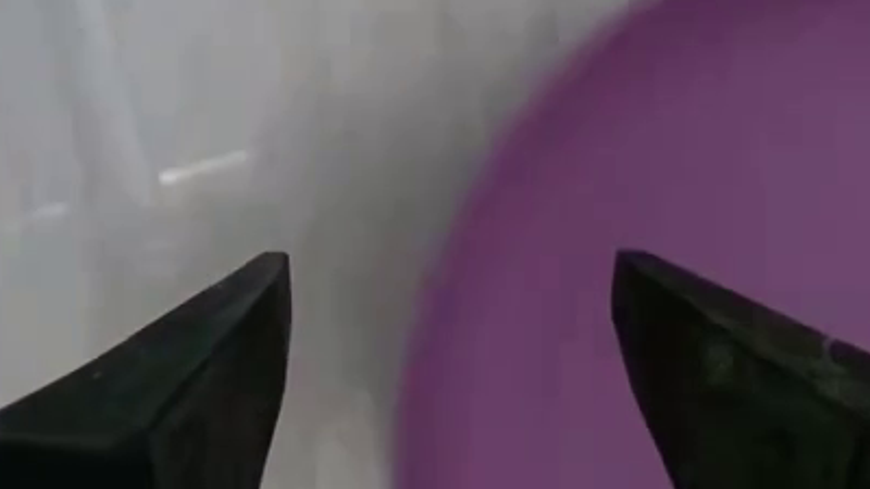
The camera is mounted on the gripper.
- Would you need to slide right to line up with the purple plate at (777, 203)? Answer yes or no.
- Yes.
- Along the gripper's pointing direction, how far is the fingertip plane from the purple plate at (777, 203), in cm?
- 4.8 centimetres.
